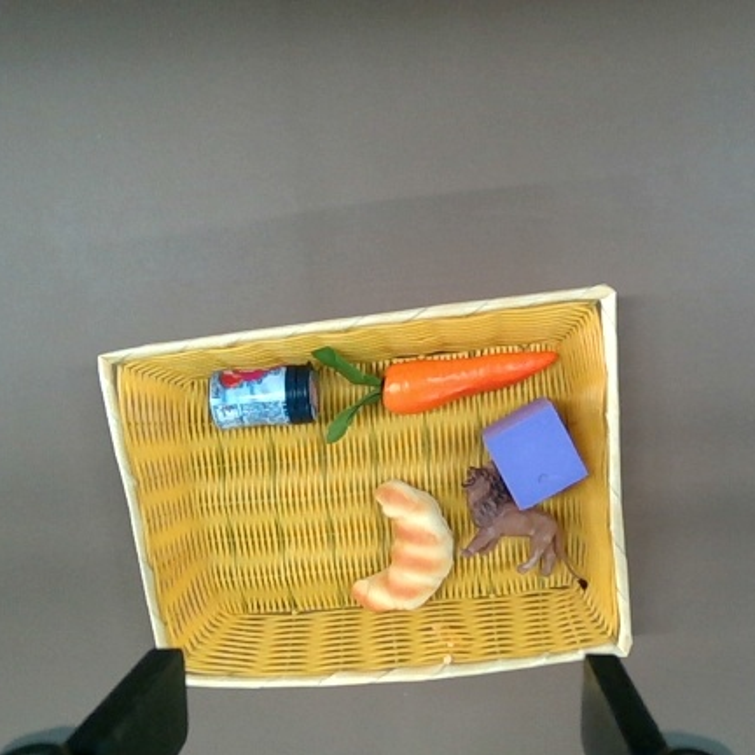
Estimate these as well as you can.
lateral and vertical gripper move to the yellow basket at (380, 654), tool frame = Left: 3 centimeters and down: 18 centimeters
